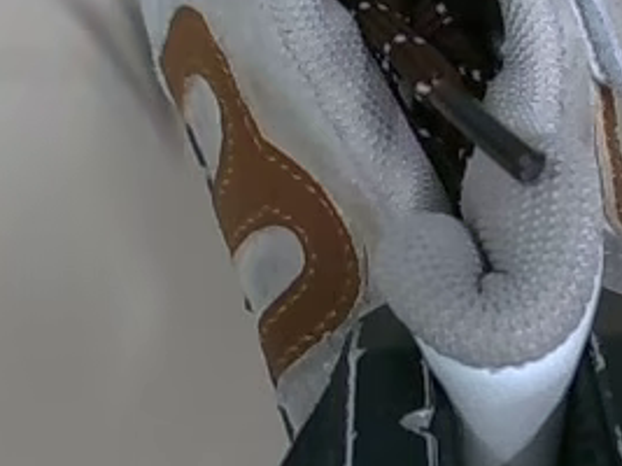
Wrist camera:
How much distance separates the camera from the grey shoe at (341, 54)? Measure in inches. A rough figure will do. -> I'd estimate 4 in.
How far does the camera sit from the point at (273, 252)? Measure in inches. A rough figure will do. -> 4 in or so.
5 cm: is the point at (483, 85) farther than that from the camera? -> Yep.
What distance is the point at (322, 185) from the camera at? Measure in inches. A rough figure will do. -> I'd estimate 4 in.
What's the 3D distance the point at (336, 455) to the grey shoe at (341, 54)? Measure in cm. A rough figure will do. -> Approximately 4 cm.
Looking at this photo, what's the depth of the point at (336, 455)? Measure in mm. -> Its depth is about 66 mm.
